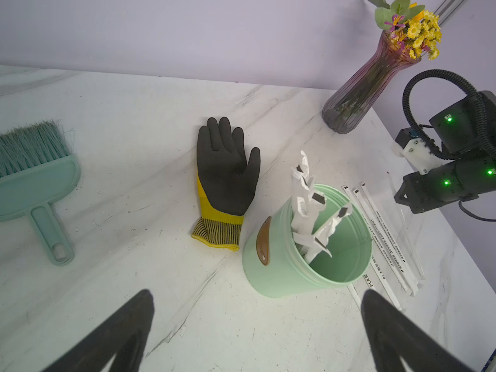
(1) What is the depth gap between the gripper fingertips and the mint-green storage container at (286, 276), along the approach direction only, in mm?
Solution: roughly 96 millimeters
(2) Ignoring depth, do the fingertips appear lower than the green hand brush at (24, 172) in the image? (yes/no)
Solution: yes
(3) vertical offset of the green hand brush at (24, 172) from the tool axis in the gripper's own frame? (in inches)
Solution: down: 0.9 inches
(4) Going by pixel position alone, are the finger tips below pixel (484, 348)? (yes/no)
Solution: no
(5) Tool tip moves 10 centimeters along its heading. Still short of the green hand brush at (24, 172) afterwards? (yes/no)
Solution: yes
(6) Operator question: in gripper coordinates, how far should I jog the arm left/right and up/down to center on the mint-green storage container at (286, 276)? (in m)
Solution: right: 0.029 meters; down: 0.098 meters
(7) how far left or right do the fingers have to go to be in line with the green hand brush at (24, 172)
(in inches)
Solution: left: 12.0 inches
